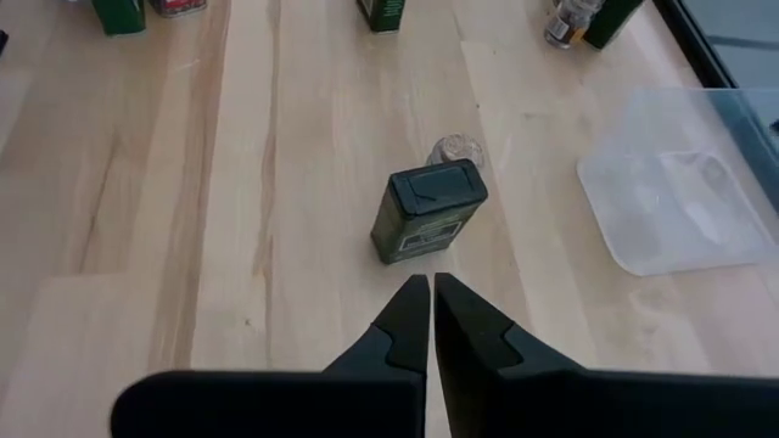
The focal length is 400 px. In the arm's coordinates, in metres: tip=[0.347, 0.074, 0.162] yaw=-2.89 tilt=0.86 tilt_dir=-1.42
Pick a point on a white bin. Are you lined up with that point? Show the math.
White bin: pixel (679, 172)
Where the gripper would land, going straight down: (376, 372)
Gap right in the picture ≈ 0.305 m
Gap up in the picture ≈ 0.198 m
Picture right, in the arm's axes = (cos(yaw), sin(yaw)) = (cos(-2.89), sin(-2.89)) = (-0.969, -0.249)
Picture up, in the arm's axes = (-sin(yaw), cos(yaw)) = (0.249, -0.969)
Move = gap right × picture right + gap up × picture up = 0.305 × (-0.969, -0.249) + 0.198 × (0.249, -0.969) = (-0.246, -0.268) m
New position = tip + move = (0.347, 0.074) + (-0.246, -0.268) = (0.101, -0.194) m
Length of the move = √((-0.246)² + (-0.268)²) = 0.364 m
Lined up (within 0.02 m)? 0.364 ≥ 0.02, so no
